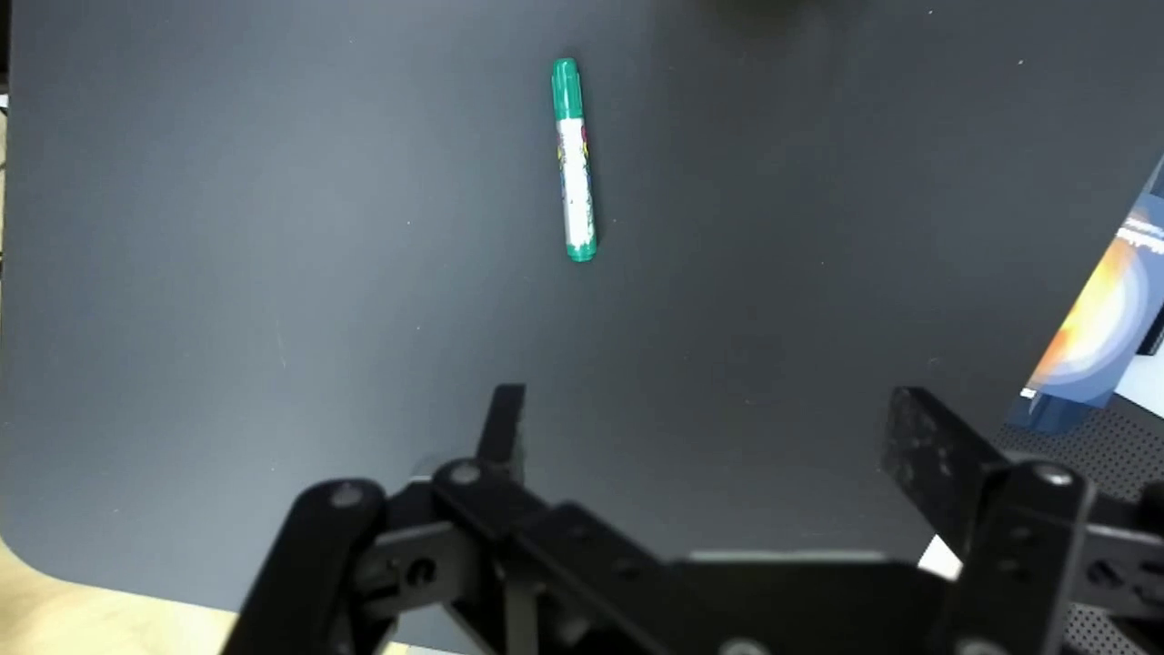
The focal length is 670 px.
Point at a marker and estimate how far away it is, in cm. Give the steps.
Pixel: (575, 162)
Opposite edges: (563, 58), (583, 261)
Span in pixels = √((583 - 563)² + (261 - 58)²) = 204 px
Physical span ≈ 11.9 cm
Distance = focal length · physical span / span in pixels = 670 · 11.9 / 204 = 39.1 cm
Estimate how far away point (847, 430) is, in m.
0.506
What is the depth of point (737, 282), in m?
0.456
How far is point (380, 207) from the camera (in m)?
0.418
